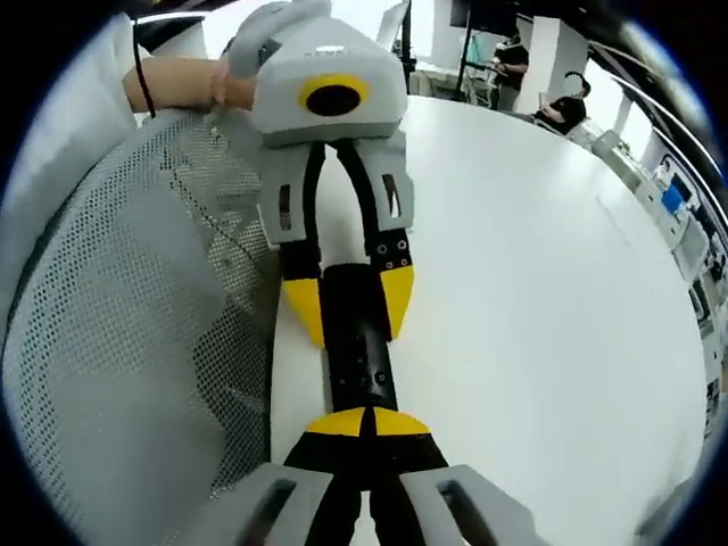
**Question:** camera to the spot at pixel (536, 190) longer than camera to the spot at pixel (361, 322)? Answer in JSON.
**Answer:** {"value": true}

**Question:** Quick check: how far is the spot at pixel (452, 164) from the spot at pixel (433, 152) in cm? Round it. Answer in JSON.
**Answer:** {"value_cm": 4}

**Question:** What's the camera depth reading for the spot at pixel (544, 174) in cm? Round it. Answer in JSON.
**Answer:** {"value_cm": 31}

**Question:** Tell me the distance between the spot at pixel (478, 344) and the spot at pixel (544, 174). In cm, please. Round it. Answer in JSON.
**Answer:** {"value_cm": 39}

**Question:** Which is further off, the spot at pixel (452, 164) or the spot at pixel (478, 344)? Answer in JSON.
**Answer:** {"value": "spot at pixel (452, 164)"}

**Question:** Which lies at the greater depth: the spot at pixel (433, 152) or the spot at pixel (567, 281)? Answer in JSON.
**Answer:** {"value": "spot at pixel (433, 152)"}

